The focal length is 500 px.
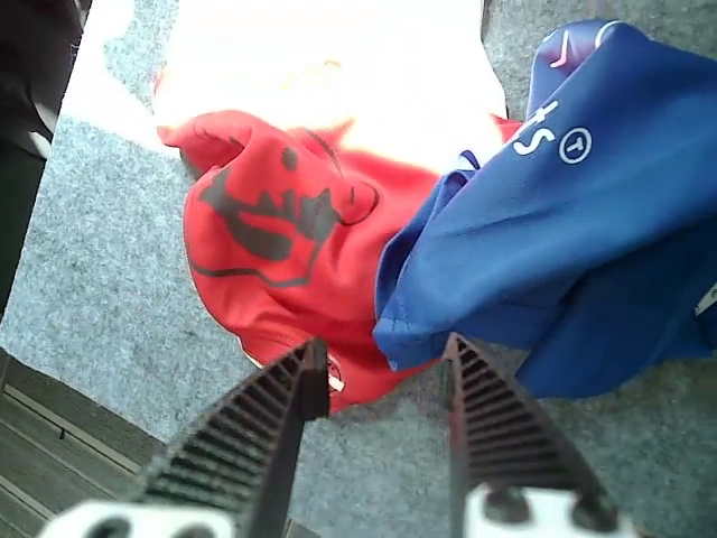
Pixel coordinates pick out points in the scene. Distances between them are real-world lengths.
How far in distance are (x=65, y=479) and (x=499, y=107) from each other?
1.38m

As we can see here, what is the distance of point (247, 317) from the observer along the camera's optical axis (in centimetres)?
27.7

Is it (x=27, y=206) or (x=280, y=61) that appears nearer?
(x=280, y=61)

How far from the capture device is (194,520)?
0.07m

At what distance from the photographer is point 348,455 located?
300 millimetres

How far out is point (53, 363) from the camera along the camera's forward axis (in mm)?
366

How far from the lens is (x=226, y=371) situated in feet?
1.07

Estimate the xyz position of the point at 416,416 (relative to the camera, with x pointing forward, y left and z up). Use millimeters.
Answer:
(287, -34, -83)

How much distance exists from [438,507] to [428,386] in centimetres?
6.7

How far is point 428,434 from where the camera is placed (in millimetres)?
285

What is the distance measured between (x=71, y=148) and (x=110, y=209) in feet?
0.18

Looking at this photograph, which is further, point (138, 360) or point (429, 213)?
point (138, 360)

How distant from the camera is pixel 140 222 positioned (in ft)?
1.13

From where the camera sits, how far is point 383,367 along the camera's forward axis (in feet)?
0.90

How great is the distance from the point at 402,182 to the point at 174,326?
19.7cm

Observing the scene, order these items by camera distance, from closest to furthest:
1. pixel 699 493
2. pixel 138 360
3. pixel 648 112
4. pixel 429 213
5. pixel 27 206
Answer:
pixel 648 112 → pixel 429 213 → pixel 699 493 → pixel 138 360 → pixel 27 206

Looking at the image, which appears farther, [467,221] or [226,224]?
[226,224]

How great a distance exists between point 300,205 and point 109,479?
1.24 meters

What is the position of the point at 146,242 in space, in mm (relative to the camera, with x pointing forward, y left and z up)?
(342, 142, 19)

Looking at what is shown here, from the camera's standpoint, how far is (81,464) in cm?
122.4

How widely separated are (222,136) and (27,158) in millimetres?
676

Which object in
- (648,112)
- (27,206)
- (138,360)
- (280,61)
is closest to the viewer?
(648,112)

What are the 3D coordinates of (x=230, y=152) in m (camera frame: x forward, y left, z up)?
(0.256, 0.064, 0.059)
